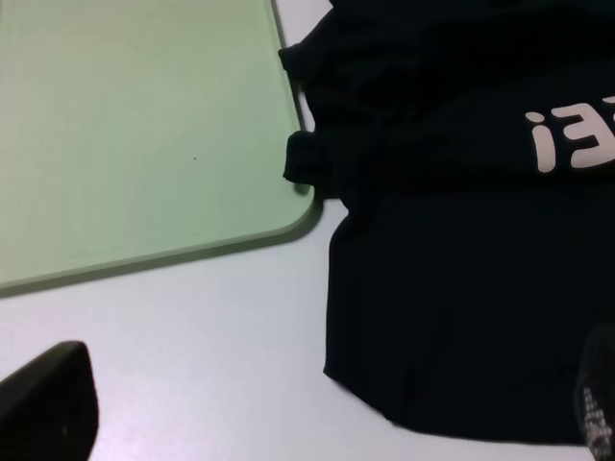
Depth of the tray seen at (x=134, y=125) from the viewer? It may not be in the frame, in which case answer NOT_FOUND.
~479 millimetres

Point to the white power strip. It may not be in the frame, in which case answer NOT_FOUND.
NOT_FOUND

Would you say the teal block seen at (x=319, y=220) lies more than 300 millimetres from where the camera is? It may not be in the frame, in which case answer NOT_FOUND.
NOT_FOUND

